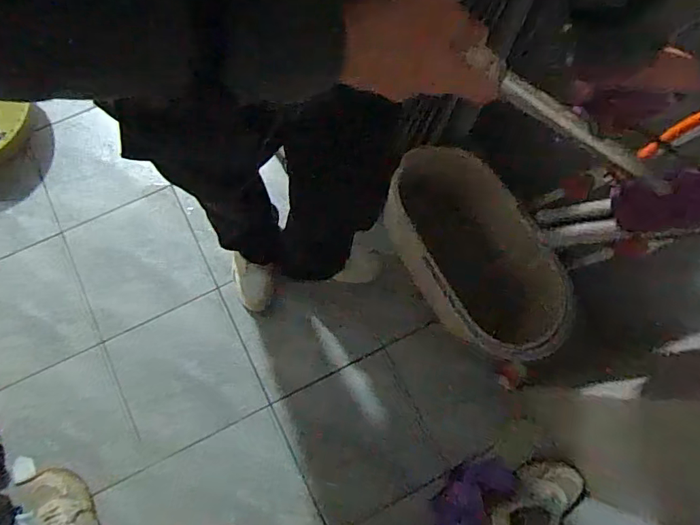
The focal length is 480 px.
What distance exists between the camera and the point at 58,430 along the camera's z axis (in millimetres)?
1040

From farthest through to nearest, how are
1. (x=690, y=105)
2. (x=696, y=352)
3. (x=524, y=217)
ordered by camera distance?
(x=524, y=217) > (x=696, y=352) > (x=690, y=105)

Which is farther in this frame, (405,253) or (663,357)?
(405,253)

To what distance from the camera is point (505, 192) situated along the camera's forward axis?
43.80 inches

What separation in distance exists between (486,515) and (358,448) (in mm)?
288

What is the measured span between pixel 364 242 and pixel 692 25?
0.67 meters

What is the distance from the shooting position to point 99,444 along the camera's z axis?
1.06 meters

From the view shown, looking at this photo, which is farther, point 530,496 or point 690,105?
point 530,496

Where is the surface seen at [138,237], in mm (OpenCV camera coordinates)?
(-535, -63, 1152)

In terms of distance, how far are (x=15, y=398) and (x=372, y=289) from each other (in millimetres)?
870

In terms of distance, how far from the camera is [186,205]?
3.895 ft

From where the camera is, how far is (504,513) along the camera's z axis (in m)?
1.12

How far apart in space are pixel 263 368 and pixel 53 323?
0.53m

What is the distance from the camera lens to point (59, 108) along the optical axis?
1.17m

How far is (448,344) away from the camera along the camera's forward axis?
120.5 centimetres

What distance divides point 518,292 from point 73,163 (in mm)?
1113

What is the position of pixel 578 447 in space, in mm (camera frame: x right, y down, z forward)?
(461, 377, 1126)

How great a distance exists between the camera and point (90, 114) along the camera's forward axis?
118.6 centimetres

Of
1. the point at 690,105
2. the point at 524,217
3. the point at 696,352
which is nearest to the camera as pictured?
the point at 690,105

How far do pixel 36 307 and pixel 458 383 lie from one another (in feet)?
3.37

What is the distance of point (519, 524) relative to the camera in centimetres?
110.9

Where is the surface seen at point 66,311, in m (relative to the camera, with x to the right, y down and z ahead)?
(-0.688, 0.120, 1.092)

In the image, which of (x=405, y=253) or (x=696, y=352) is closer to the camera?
(x=696, y=352)
